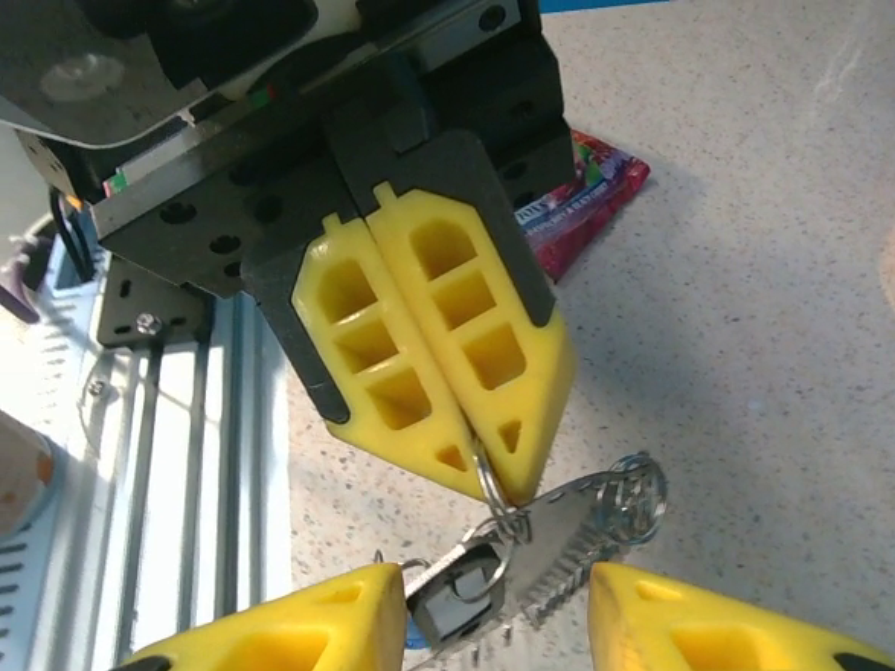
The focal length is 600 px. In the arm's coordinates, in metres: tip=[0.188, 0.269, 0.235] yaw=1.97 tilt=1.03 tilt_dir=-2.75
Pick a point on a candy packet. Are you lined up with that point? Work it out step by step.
Candy packet: pixel (563, 221)
Where the gripper would land if lowered vertically: (496, 611)
Offset right in the picture ≈ 0.050 m
Offset up in the picture ≈ 0.286 m
Picture right, in the arm's axes = (cos(yaw), sin(yaw)) = (cos(1.97), sin(1.97)) = (-0.389, 0.921)
Picture up, in the arm's axes = (-sin(yaw), cos(yaw)) = (-0.921, -0.389)
Move = offset right × picture right + offset up × picture up = 0.050 × (-0.389, 0.921) + 0.286 × (-0.921, -0.389) = (-0.283, -0.065) m
Target = tip + move = (0.188, 0.269) + (-0.283, -0.065) = (-0.095, 0.204) m
Length of the move = √((-0.283)² + (-0.065)²) = 0.290 m
Lined up (within 0.02 m)? 0.290 ≥ 0.02, so no
